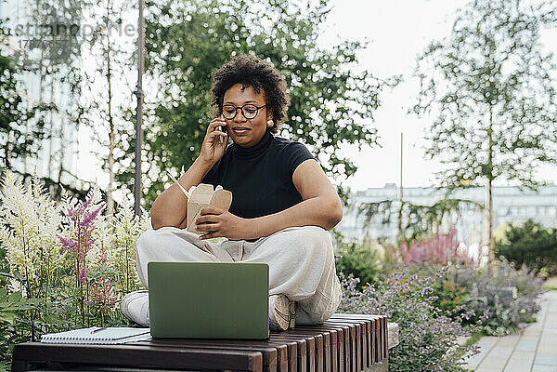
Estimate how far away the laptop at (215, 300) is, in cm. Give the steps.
Endpoints: (148, 300), (269, 300)
True size: about 29.2 cm
Size in the image = 269 - 148 = 121 px
Focal length: about 660 px
Distance from the camera = focal length * true size / size in the image = 660 * 29.2 / 121 = 159.3 cm
